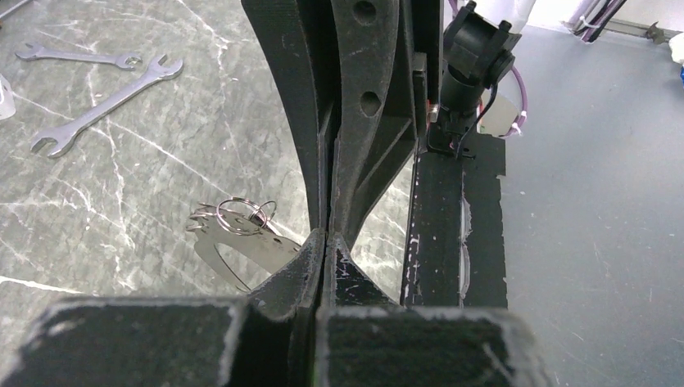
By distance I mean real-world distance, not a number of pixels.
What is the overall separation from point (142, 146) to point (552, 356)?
0.542m

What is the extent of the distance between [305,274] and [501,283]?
1.224 ft

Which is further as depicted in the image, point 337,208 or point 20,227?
point 20,227

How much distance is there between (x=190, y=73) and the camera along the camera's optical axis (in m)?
0.528

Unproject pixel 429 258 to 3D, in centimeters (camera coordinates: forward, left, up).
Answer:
(41.4, -10.3, -7.6)

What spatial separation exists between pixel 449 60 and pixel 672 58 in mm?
536

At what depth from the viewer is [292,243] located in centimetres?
40.9

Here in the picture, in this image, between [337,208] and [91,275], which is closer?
[337,208]

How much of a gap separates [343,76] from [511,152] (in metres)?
0.444

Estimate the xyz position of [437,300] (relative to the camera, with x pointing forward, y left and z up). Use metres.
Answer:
(0.389, -0.105, -0.119)

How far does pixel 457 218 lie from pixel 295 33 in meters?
0.366

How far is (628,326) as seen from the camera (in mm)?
394

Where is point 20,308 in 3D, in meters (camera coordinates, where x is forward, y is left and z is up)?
(0.350, 0.321, -0.114)

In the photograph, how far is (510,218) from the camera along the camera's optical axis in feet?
1.472

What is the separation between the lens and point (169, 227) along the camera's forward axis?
0.406m

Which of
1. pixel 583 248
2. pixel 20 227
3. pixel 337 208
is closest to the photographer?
pixel 337 208

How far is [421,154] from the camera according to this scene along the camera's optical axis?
48.8cm

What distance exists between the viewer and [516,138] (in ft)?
1.699

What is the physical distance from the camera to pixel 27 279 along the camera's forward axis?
0.363m

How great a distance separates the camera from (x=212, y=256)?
15.48 inches

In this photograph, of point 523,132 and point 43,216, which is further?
point 523,132

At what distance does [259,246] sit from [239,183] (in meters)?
0.089

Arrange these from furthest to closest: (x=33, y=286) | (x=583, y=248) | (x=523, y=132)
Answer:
(x=523, y=132) → (x=583, y=248) → (x=33, y=286)
